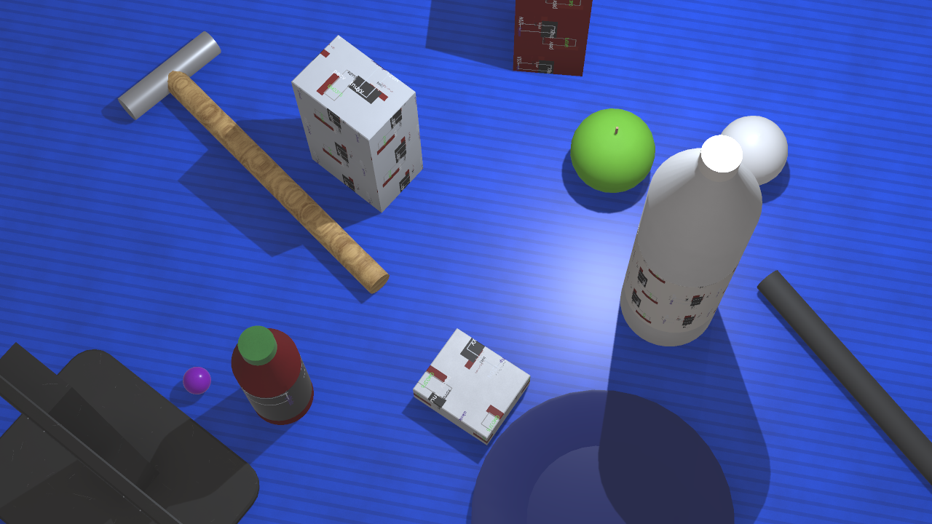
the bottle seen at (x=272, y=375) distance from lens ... 110.0cm
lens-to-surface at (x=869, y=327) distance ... 123.4cm
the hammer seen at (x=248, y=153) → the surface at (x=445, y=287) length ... 23.2cm
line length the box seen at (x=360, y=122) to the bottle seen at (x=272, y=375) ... 22.9cm
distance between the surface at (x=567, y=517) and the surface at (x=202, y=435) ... 33.4cm
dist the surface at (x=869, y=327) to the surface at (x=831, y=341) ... 5.6cm
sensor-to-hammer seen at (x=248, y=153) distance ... 128.2cm
